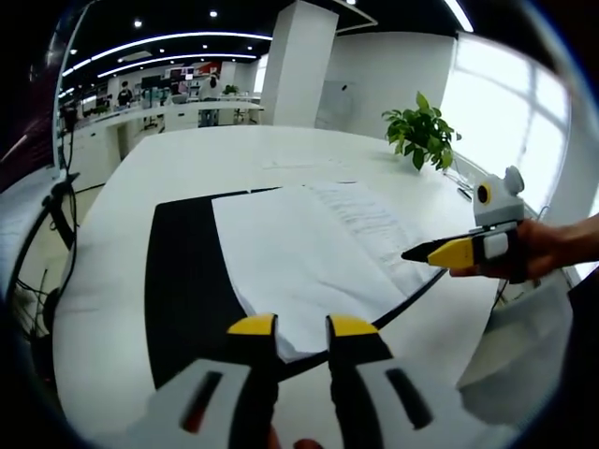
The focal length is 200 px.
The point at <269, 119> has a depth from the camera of 259.3 centimetres.
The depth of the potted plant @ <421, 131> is 69.5 centimetres.
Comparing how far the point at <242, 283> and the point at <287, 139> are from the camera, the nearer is the point at <242, 283>.
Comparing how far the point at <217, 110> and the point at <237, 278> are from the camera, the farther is the point at <217, 110>.
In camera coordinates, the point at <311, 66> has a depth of 219.6 centimetres.
